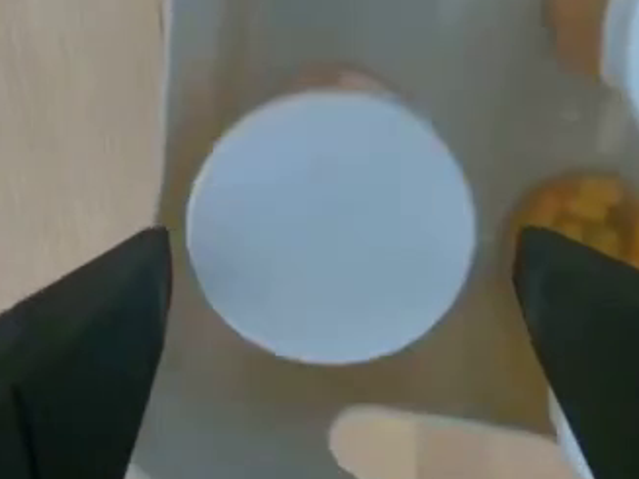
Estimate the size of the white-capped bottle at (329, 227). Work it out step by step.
Actual size ≈ 4.2 cm
Edge pixels: (202, 291), (458, 163)
Size in the image = √((458 - 202)² + (291 - 163)²) = 286 px
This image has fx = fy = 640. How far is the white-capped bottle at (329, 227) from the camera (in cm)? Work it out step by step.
Depth = focal length · actual size / size in the image = 640 · 4.2 / 286 = 9.4 cm
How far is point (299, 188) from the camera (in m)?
0.092
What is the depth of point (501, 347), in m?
0.171
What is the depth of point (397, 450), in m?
0.190
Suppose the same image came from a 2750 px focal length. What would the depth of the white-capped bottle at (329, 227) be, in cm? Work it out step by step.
Depth = focal length · actual size / size in the image = 2750 · 4.2 / 286 = 40.4 cm
